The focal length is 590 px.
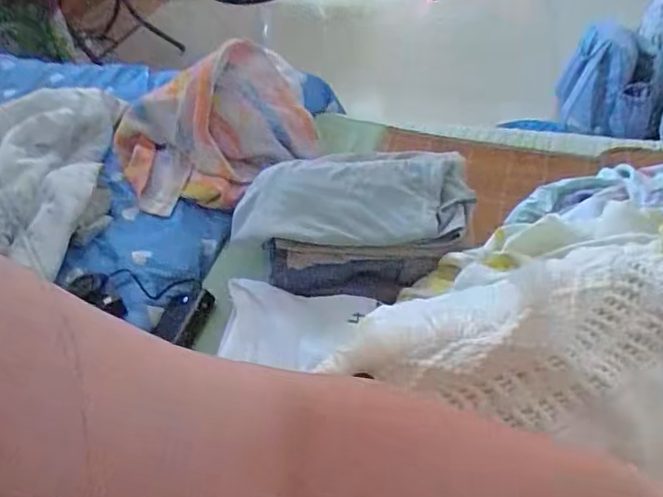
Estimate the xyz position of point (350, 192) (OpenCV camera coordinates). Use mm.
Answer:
(25, -73, 768)

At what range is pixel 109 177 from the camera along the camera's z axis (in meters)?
1.02

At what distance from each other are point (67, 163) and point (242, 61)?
0.36 m

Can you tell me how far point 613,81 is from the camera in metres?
1.67

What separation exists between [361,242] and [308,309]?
11.2 cm

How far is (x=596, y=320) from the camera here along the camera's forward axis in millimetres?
450

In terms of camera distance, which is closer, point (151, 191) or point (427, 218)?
point (427, 218)

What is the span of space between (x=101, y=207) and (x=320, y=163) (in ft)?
1.38

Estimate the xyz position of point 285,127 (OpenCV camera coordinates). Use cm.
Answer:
(-7.8, -20.5, 100.1)

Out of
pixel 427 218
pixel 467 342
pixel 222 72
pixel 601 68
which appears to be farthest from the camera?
pixel 601 68

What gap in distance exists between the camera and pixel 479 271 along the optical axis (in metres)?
0.63

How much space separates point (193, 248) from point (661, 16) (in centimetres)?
187.8

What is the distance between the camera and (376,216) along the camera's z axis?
2.455ft

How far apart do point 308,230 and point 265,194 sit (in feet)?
0.28

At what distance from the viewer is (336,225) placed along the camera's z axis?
0.75m

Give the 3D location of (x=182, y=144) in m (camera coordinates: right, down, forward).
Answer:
(-0.257, -0.179, 1.018)

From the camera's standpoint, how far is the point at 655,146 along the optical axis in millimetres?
1062

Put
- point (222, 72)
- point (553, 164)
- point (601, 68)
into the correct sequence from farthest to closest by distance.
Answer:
point (601, 68) → point (553, 164) → point (222, 72)

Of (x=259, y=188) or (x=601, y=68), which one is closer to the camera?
(x=259, y=188)

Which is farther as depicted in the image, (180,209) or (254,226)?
(180,209)

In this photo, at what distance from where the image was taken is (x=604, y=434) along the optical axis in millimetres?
404

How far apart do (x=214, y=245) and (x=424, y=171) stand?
0.35 m

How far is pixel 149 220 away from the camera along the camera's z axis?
0.97 m
